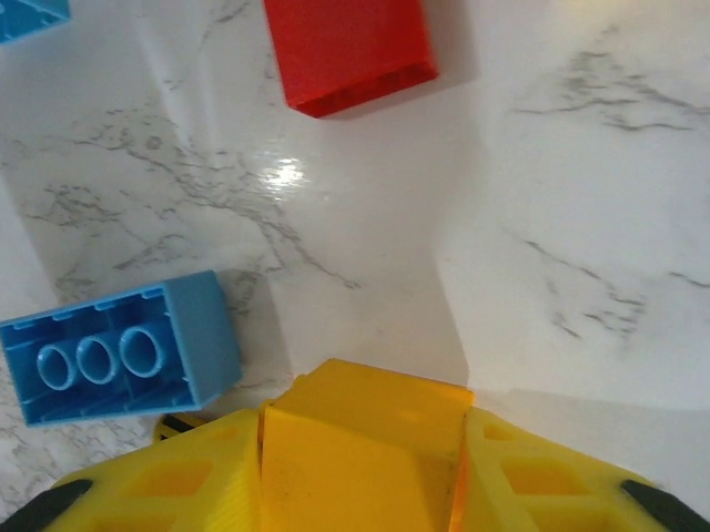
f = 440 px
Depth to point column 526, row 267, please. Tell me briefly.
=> 9.6 cm, roughly.
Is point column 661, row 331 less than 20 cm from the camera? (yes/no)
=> yes
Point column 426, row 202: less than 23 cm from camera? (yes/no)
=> yes
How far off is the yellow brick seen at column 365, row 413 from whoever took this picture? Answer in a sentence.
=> That's 8.8 cm.
